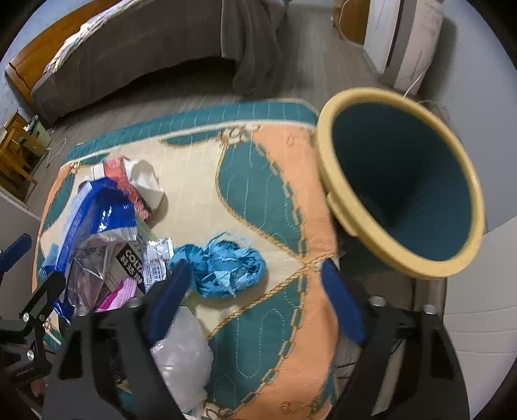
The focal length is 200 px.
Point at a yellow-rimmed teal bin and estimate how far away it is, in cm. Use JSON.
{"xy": [325, 152], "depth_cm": 17.0}
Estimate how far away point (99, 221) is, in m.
0.12
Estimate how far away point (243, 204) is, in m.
0.19
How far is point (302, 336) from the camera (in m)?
0.13
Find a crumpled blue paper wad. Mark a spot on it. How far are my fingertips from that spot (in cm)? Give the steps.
Where the fingertips would meet: at (257, 266), depth ≈ 12.9 cm
Crumpled blue paper wad: at (223, 268), depth ≈ 13.7 cm
Ahead = object depth − fingertip depth = 13.7 − 12.9 = 0.8 cm
Right of the fingertips ≈ -2.4 cm
Down from the fingertips ≈ 0.4 cm
Total distance = √(ahead² + right² + down²) = √(0.8² + (-2.4)² + 0.4²) = 2.6 cm
